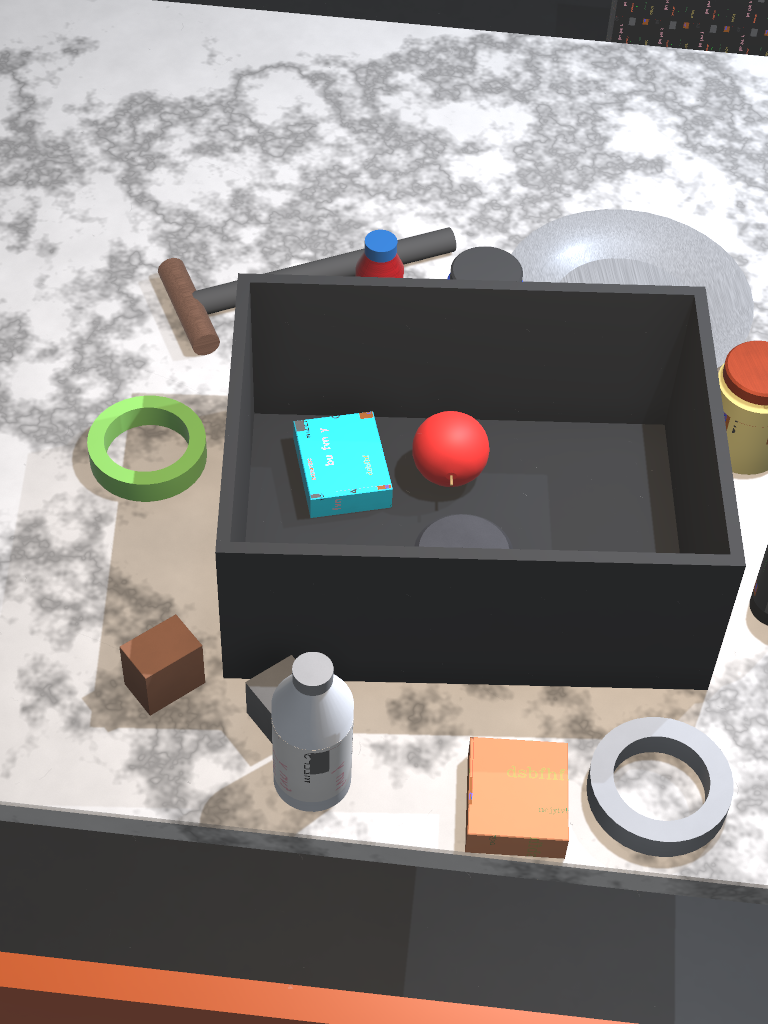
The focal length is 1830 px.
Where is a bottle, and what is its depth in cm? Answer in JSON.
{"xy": [312, 735], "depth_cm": 134.7}
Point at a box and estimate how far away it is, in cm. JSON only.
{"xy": [342, 464], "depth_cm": 161.6}
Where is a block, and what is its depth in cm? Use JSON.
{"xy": [162, 664], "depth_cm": 144.8}
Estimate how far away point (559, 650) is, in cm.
147.2
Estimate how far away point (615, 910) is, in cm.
227.9
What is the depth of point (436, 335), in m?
1.604
